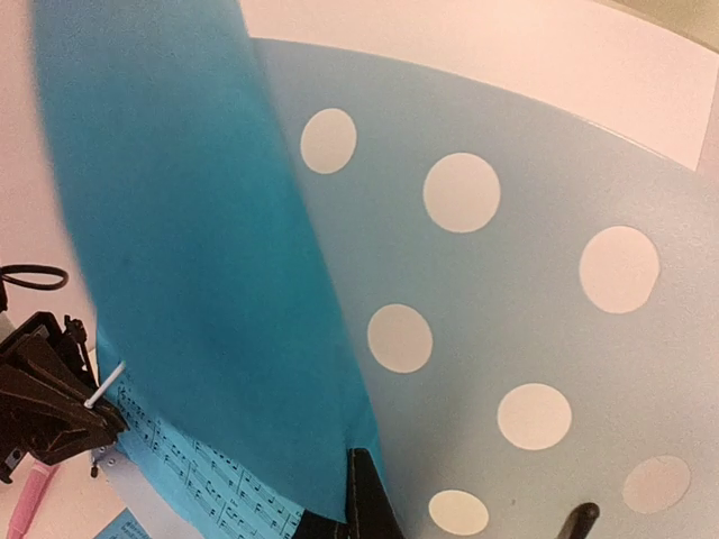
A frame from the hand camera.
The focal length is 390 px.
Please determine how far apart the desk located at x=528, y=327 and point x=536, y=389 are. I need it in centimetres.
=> My estimate is 1.7 centimeters.
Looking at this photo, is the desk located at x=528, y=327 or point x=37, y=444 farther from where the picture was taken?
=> Point x=37, y=444.
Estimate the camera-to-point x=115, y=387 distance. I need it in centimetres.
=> Looks like 16.9 centimeters.
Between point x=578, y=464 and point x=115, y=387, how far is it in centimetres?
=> Estimated: 20.4 centimeters.
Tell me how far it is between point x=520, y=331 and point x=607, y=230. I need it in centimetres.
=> It's about 3.4 centimeters.
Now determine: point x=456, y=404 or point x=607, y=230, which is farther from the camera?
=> The farther one is point x=456, y=404.
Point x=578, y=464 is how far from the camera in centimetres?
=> Roughly 8.3 centimeters.
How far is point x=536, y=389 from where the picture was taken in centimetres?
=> Looks like 9.0 centimeters.
